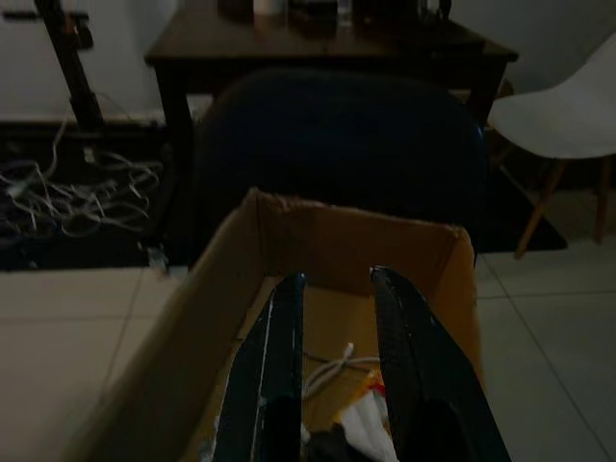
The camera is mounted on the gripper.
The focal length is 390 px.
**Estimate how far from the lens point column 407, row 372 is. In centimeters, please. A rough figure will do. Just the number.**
7

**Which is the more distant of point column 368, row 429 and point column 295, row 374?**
point column 368, row 429

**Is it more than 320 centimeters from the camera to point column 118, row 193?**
no

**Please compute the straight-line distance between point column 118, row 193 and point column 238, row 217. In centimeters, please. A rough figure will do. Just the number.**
105

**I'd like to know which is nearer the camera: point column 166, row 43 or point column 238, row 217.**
point column 238, row 217

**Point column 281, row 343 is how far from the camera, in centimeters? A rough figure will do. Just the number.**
8

